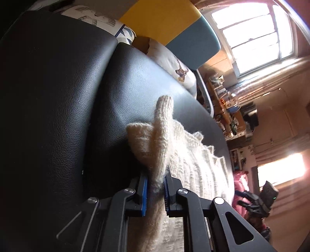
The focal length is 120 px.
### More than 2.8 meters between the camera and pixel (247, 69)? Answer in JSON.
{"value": false}

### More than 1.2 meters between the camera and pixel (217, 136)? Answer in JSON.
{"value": false}

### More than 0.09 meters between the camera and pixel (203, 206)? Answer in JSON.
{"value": false}

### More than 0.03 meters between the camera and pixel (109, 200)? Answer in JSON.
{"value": true}

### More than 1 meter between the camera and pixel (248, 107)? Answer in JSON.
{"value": true}

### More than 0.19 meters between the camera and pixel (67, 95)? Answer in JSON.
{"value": false}

